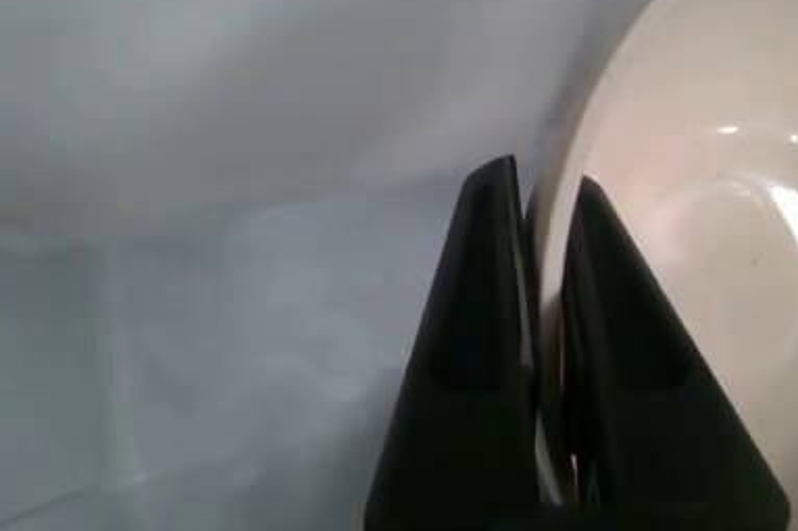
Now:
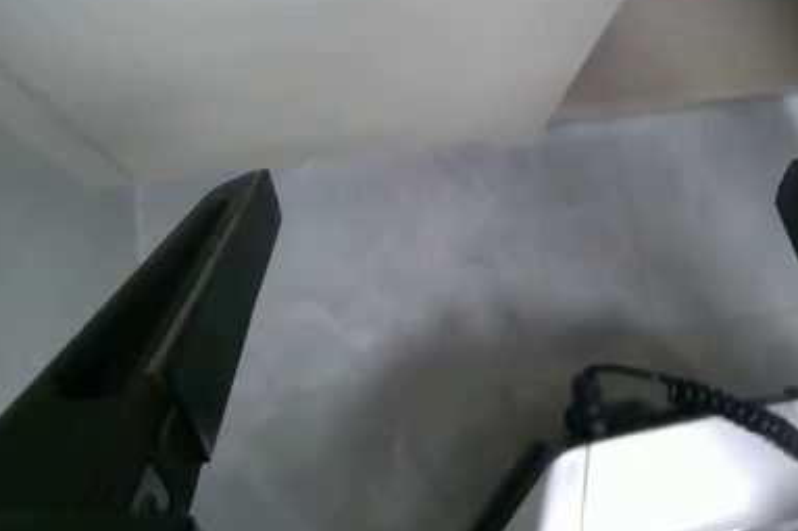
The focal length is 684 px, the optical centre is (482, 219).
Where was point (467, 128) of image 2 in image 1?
[439, 165]
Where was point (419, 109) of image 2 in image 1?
[371, 157]
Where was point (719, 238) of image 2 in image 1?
hidden
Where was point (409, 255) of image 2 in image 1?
[395, 294]
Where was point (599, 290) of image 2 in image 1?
hidden
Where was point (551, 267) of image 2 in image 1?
hidden
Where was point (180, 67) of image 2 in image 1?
[51, 158]
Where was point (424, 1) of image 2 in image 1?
[319, 66]
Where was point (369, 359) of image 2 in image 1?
[356, 411]
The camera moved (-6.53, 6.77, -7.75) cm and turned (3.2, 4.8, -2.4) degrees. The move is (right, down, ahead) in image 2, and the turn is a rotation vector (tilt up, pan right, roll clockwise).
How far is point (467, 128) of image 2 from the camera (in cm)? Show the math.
Match in image 1: (439, 165)
Lens distortion: small
Corrected for the turn = (439, 165) rotated by (-3.2, -4.8, 2.4) degrees = (383, 200)
Disparity in x = 383 − 467 = -84 px
Pixels from centre = 383 − 482 = -99 px
Depth = (focal length × move right − pixels from centre × move ahead) / disparity = (684 × (-6.53) − (-99) × (-7.75)) / (-84) = (-4466.52 − 767.25) / (-84) = -5233.77 / (-84) = 62.3 cm
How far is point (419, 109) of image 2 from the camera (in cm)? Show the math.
Match in image 1: (371, 157)
Lens distortion: small
Corrected for the turn = (371, 157) rotated by (-3.2, -4.8, 2.4) degrees = (314, 189)
Disparity in x = 314 − 419 = -105 px
Pixels from centre = 314 − 482 = -168 px
Depth = (focal length × move right − pixels from centre × move ahead) / disparity = (684 × (-6.53) − (-168) × (-7.75)) / (-105) = (-4466.52 − 1302) / (-105) = -5768.52 / (-105) = 54.9 cm
